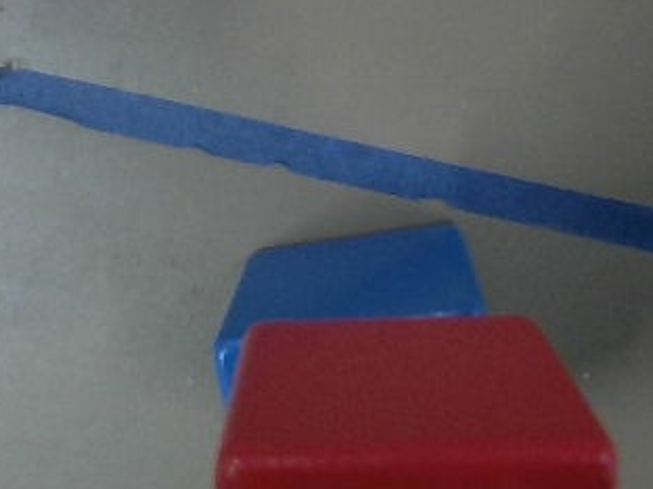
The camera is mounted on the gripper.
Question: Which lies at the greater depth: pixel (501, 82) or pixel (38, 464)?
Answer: Pixel (38, 464)

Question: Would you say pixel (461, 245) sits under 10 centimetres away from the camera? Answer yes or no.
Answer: No

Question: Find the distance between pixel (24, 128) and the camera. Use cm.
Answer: 21.3 centimetres

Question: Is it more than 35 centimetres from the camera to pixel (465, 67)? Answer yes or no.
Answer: No

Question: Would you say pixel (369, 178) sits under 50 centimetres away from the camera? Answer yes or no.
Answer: Yes

